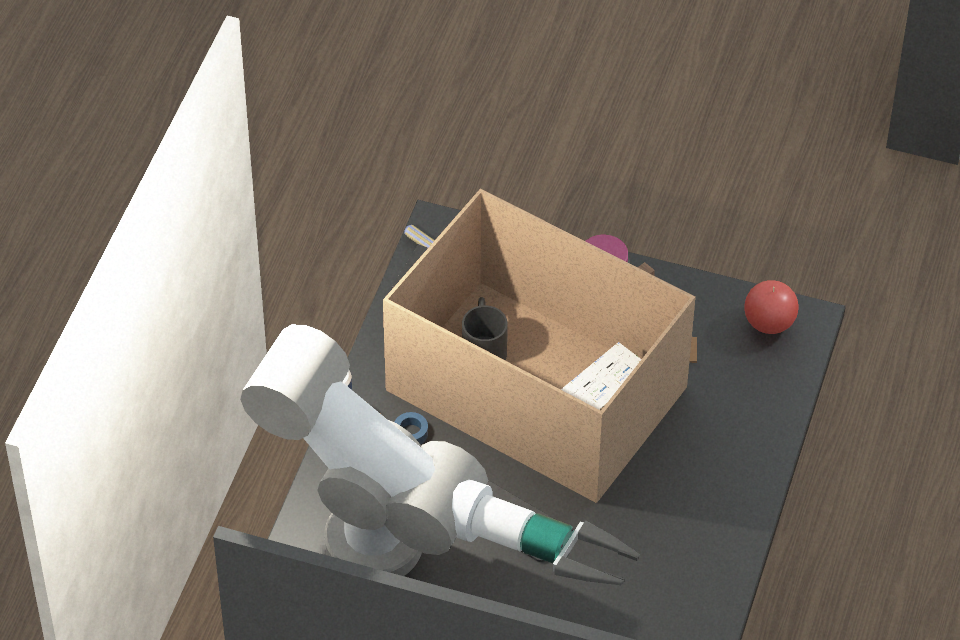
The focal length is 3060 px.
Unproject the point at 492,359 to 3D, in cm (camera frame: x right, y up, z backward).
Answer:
(1.8, -5.7, -443.5)

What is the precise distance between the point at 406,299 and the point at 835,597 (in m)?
1.10

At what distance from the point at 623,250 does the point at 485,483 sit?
1.738ft

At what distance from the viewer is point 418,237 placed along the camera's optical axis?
4.83 meters

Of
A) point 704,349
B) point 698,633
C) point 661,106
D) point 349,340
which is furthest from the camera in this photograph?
point 661,106

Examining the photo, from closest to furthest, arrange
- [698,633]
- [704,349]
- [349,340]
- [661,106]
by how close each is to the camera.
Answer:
1. [698,633]
2. [704,349]
3. [349,340]
4. [661,106]

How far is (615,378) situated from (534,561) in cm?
31.5

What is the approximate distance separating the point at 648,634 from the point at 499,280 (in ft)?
2.18

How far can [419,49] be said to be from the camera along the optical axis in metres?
6.03

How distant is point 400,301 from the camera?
4544 millimetres

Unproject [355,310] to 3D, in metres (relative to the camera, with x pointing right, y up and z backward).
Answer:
(-0.229, 0.017, -5.617)

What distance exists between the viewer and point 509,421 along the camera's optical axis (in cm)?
452.4

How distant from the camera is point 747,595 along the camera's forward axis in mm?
4439

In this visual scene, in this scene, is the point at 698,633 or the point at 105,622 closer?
the point at 698,633

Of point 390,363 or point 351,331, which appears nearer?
point 390,363

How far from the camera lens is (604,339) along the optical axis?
4706 millimetres

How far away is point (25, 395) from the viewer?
5.49m

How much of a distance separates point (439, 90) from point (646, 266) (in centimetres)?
126.7

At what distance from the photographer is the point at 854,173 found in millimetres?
5830

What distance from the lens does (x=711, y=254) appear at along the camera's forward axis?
5703 millimetres

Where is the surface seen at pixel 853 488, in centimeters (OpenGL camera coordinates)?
(65.6, -29.6, -537.3)

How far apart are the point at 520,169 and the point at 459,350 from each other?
1.41 m
